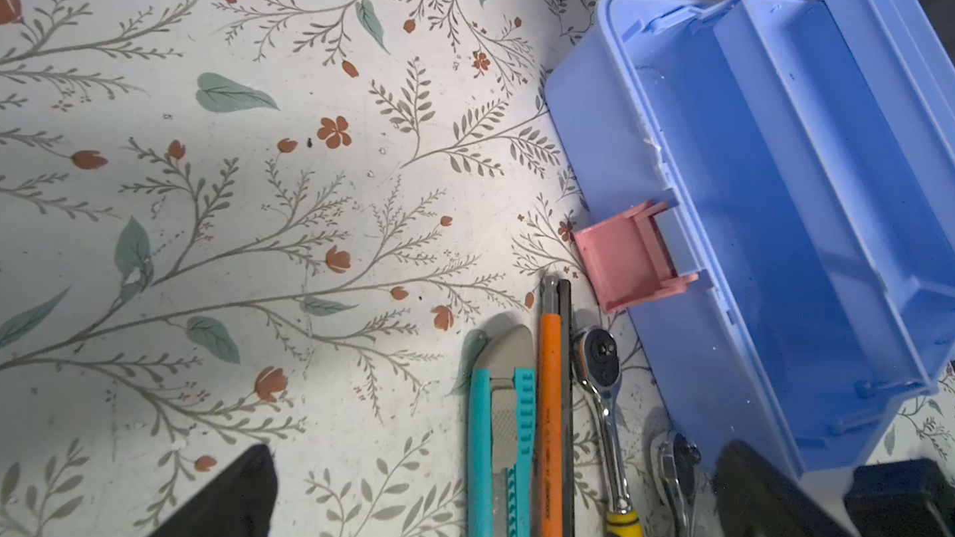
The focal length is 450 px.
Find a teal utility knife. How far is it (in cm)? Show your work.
Location: (502, 387)
Edges: (467, 467), (531, 468)
Apparent size = sqrt((531 - 467)^2 + (468 - 467)^2) = 64 px
Physical size ≈ 3.0 cm
Depth = focal length * physical size / apparent size = 450 * 3.0 / 64 = 21.1 cm
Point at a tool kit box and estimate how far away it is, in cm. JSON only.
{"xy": [816, 240], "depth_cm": 26.3}
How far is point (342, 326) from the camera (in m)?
0.196
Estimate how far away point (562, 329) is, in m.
0.243
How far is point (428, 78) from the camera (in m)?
0.260
